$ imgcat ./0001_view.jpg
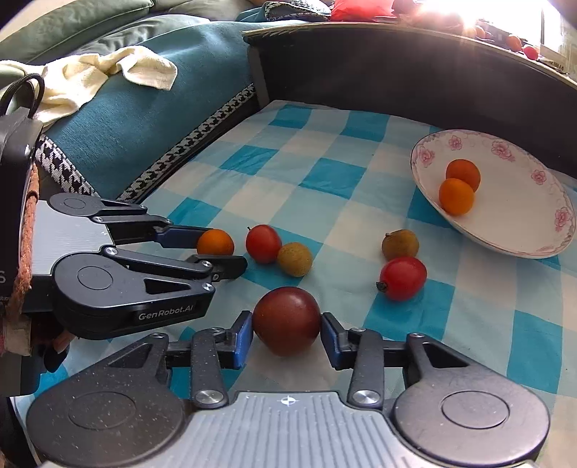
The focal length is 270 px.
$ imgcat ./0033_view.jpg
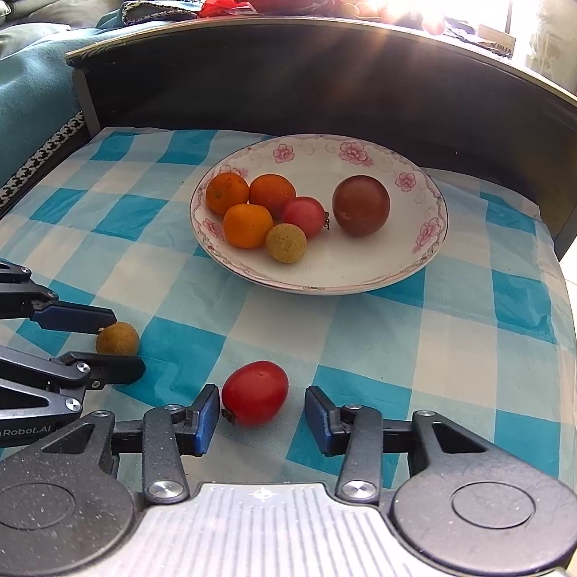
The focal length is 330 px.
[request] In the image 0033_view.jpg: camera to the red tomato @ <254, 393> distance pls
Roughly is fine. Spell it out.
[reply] thirteen centimetres
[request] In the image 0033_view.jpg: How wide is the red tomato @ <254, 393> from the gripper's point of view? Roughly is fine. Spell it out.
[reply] three centimetres
